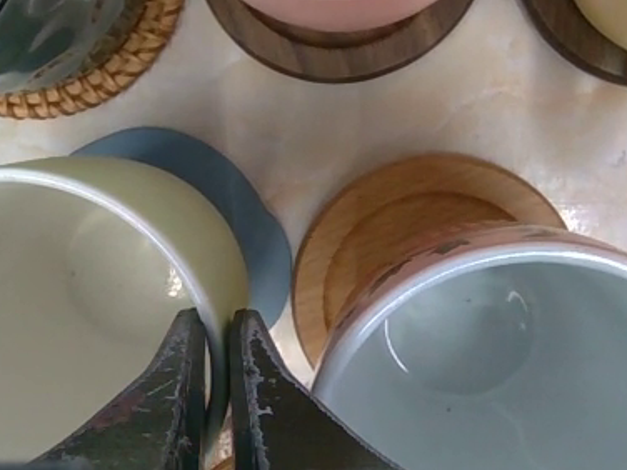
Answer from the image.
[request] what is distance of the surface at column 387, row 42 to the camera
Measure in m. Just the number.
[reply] 0.219
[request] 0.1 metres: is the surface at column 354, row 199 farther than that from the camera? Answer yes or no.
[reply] yes
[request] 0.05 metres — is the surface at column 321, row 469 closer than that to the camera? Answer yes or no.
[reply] no
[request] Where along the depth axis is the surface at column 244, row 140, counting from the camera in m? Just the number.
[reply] 0.232
